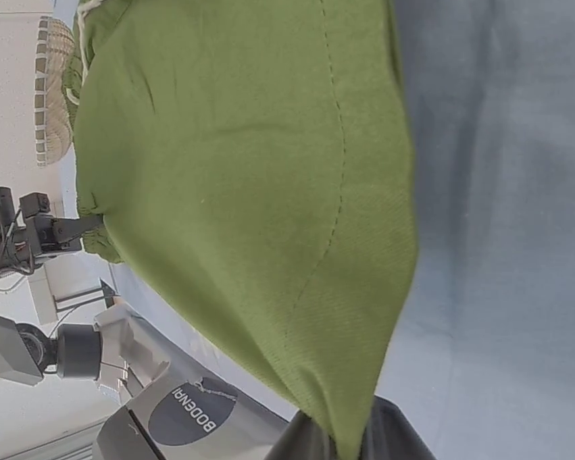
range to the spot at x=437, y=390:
11 cm
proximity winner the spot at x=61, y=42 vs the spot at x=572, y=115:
The spot at x=572, y=115
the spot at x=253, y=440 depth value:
22 cm
